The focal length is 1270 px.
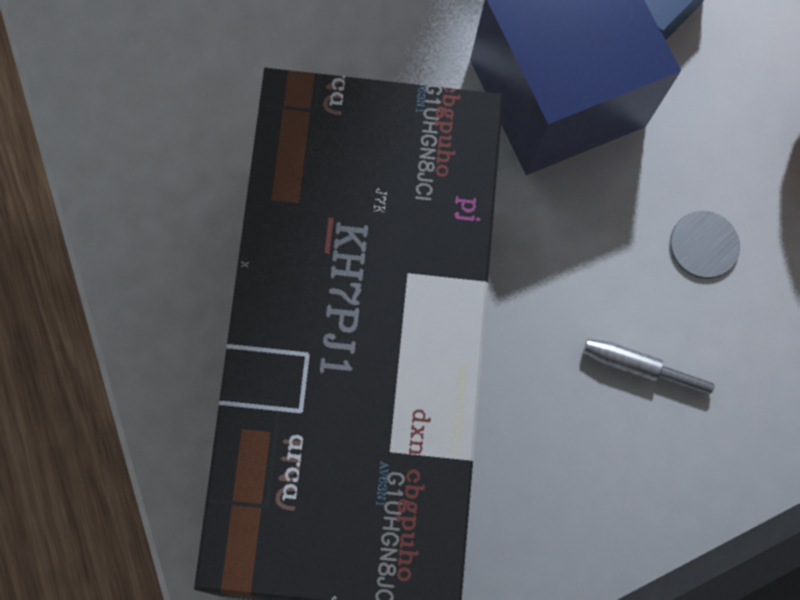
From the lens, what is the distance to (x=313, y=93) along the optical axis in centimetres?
33.8

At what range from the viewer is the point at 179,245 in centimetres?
40.6

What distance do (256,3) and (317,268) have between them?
0.140 meters

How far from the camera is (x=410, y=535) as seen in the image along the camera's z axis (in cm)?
31.1

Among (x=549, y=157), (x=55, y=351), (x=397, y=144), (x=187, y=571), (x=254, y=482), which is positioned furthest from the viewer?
(x=55, y=351)

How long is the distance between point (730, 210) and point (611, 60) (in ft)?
0.238

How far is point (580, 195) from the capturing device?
0.417 metres

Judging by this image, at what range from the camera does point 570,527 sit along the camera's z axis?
1.281 ft

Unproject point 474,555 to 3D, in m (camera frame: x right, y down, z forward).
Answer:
(0.023, 0.078, 0.387)

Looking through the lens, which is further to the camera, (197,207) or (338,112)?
(197,207)

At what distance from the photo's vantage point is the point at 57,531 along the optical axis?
1.281 meters

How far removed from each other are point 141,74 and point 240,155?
0.142 ft

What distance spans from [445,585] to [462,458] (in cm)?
3.1

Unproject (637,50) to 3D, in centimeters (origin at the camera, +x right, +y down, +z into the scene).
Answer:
(7.1, -7.5, 38.2)

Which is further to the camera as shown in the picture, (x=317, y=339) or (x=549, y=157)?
(x=549, y=157)

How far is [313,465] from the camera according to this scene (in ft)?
1.029

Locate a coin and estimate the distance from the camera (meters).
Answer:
(704, 244), 0.413 meters

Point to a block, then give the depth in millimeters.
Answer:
[571, 72], 379 millimeters

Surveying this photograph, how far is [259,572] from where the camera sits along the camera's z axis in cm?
30.7
